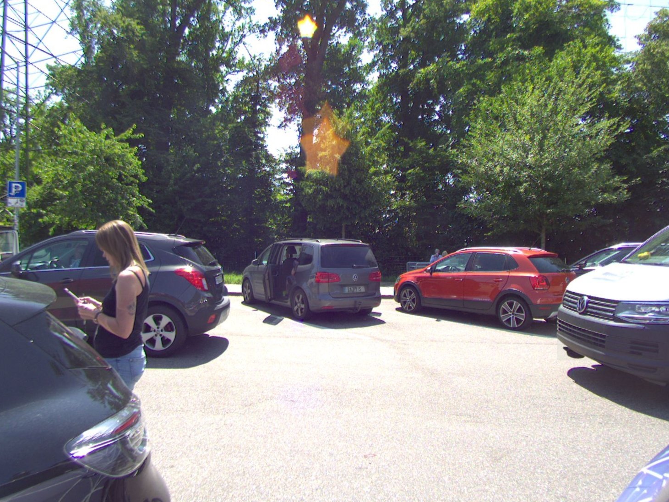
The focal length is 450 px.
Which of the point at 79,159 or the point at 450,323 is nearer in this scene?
the point at 450,323

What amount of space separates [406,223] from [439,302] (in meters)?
15.8

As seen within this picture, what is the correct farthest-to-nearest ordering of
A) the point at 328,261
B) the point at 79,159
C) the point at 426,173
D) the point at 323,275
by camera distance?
the point at 426,173, the point at 79,159, the point at 328,261, the point at 323,275

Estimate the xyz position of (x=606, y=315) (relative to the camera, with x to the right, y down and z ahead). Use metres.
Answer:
(2.83, 0.65, 5.06)

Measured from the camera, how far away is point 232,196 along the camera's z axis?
2713 cm

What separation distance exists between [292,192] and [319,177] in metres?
7.09

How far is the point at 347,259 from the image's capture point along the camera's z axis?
31.0 feet

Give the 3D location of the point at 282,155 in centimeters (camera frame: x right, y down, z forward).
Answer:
(-361, -636, 3098)

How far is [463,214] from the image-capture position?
981 inches

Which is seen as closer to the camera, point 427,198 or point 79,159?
point 79,159

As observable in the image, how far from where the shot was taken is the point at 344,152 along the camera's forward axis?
61.7 feet

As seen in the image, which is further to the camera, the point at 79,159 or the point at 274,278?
the point at 79,159

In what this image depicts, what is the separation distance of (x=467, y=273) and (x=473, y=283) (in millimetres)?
231

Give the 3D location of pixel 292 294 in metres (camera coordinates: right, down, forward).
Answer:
(-0.88, 0.88, 9.52)

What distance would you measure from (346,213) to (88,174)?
1034 centimetres

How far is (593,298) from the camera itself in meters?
5.35

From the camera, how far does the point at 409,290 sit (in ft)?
34.9

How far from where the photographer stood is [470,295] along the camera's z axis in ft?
30.8

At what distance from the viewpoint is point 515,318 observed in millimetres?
8560

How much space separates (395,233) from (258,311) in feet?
52.6

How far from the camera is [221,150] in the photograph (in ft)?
91.3

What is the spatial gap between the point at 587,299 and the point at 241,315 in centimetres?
624

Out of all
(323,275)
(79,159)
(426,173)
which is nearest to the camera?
(323,275)
